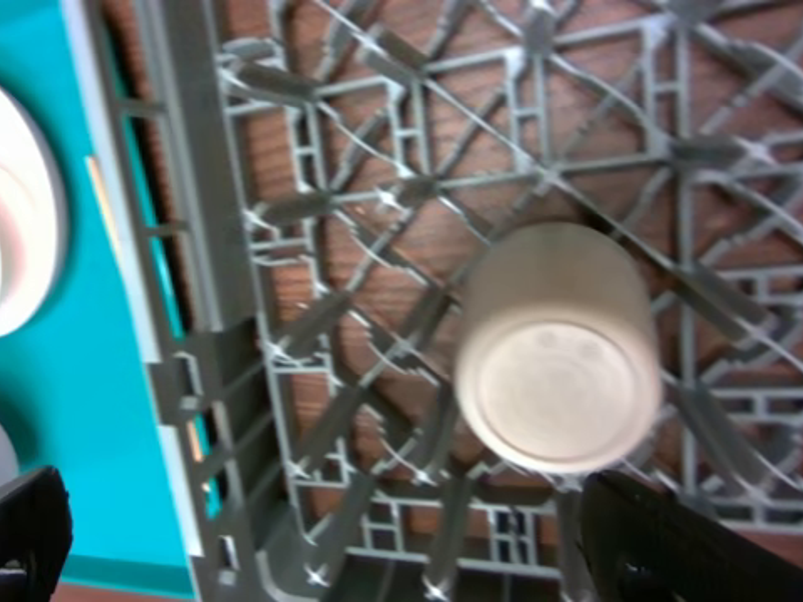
Which horizontal way, in image terms, does the small white cup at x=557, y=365 need to be moved to align with the gripper? Answer in JSON. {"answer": "left"}
In camera-relative terms, what left/right, up/down and forward/back movement carries the small white cup at x=557, y=365 to the position of the teal tray at x=56, y=377? Report lengths in cm. A rough figure will do. Use signs: + is right and down and forward. Answer in JSON. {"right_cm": -26, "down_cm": 4, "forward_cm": 24}
